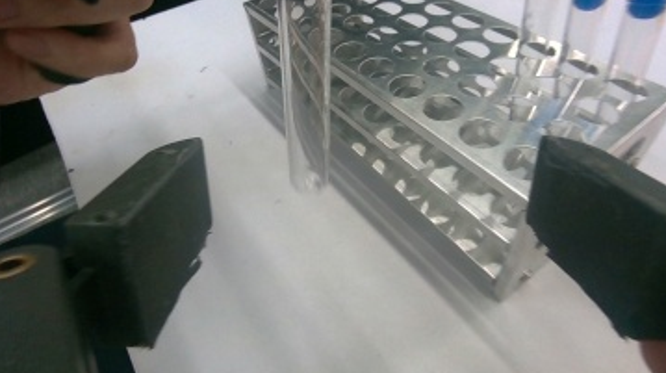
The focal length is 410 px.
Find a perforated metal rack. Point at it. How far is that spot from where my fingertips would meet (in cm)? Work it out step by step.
Where the fingertips would meet: at (372, 186), depth ≈ 11.2 cm
Perforated metal rack: at (444, 121), depth ≈ 17.9 cm
Ahead = object depth - fingertip depth = 17.9 - 11.2 = 6.7 cm
Right of the fingertips ≈ 3.7 cm
Down from the fingertips ≈ -2.5 cm
Total distance = √(ahead² + right² + down²) = √(6.7² + 3.7² + (-2.5)²) = 8.1 cm
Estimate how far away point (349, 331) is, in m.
0.192
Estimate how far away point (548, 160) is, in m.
0.088
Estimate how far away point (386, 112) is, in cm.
21.0
